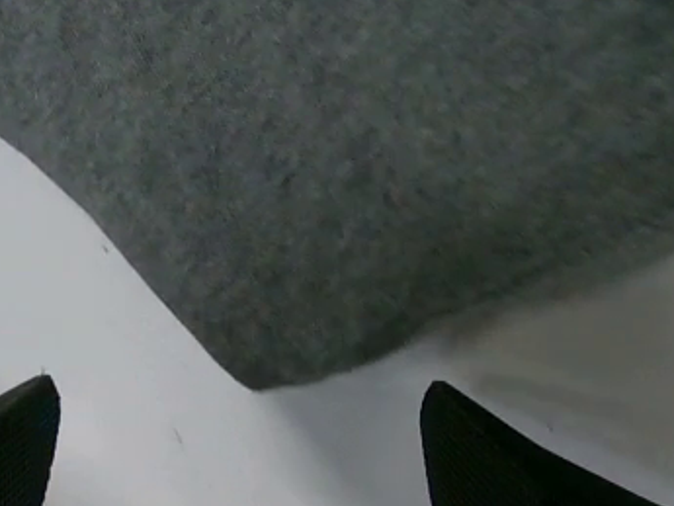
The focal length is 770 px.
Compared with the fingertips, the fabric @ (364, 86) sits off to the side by 2cm to the right.
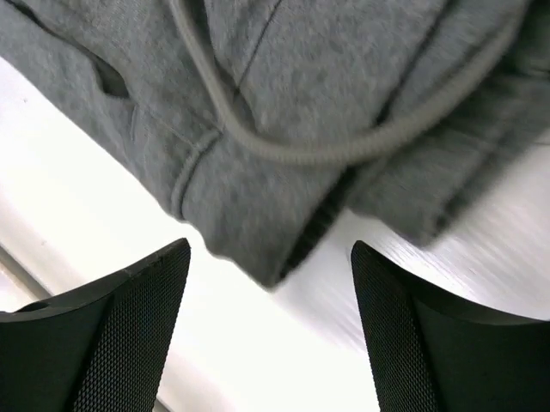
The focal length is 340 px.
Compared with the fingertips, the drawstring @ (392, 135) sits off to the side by 4cm to the right.
